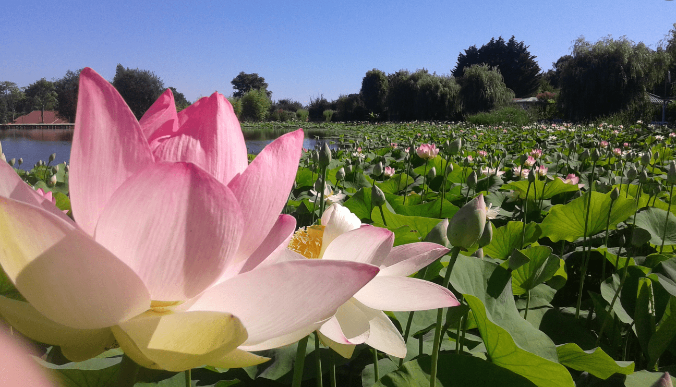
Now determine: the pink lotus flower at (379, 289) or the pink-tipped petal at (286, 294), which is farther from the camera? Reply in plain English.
The pink lotus flower is further.

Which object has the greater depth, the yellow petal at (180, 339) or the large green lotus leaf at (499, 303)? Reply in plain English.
My answer is the large green lotus leaf.

